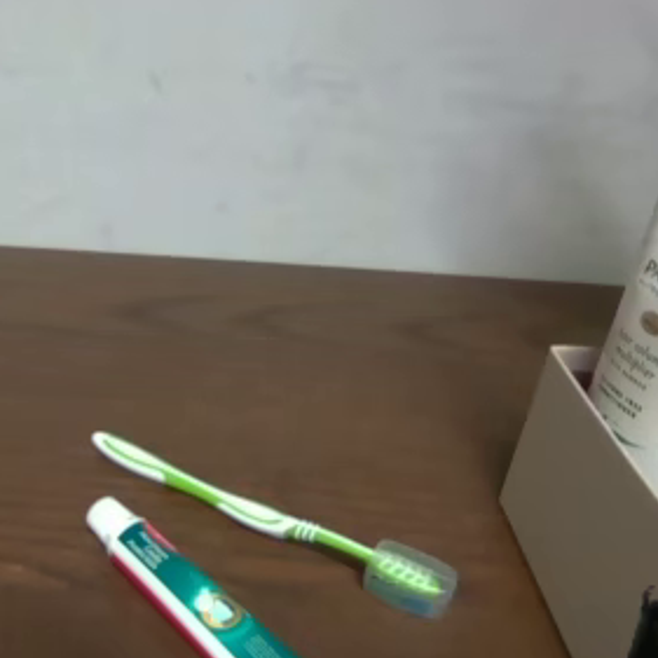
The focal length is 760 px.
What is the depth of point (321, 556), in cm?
34.6
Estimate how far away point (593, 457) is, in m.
0.29
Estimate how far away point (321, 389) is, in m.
0.47
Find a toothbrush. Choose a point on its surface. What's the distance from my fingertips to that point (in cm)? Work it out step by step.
Where the fingertips would meet: at (241, 644), depth ≈ 9.5 cm
Toothbrush: at (410, 577), depth ≈ 31.7 cm
Forward = object depth - fingertip depth = 31.7 - 9.5 = 22.2 cm
Right of the fingertips ≈ 6.8 cm
Down from the fingertips ≈ 5.1 cm
Distance = √(forward² + right² + down²) = √(22.2² + 6.8² + 5.1²) = 23.8 cm
